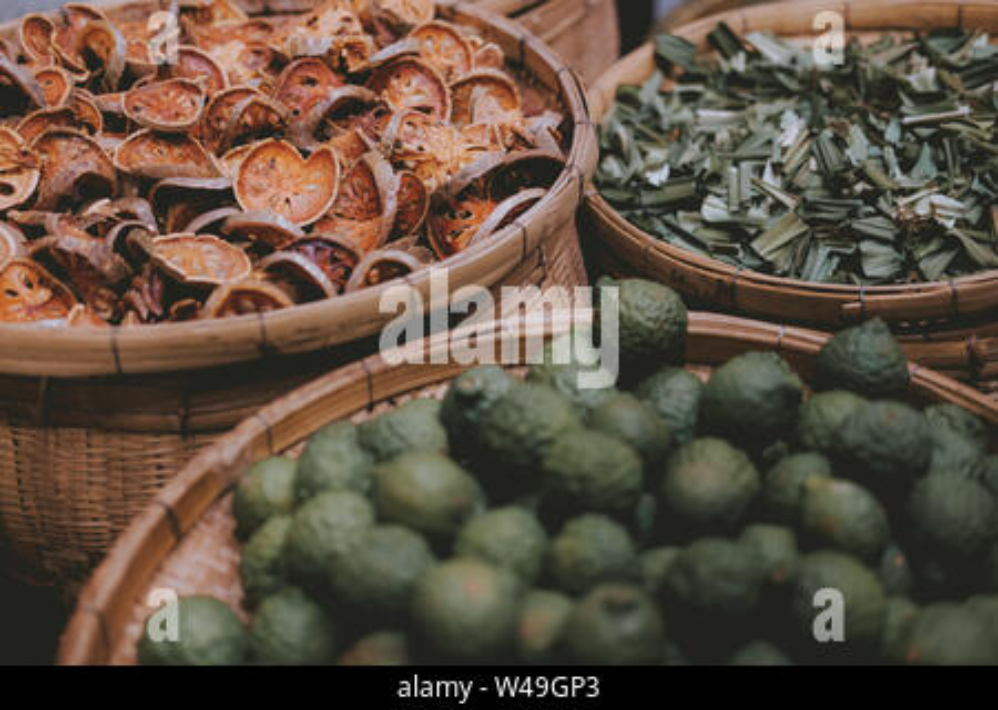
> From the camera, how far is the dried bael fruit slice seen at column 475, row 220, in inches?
approximately 29 inches
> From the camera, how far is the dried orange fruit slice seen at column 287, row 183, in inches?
approximately 29 inches
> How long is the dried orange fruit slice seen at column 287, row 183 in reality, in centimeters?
approximately 5 centimeters
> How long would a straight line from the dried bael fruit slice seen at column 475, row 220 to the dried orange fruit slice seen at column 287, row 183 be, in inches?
approximately 4 inches
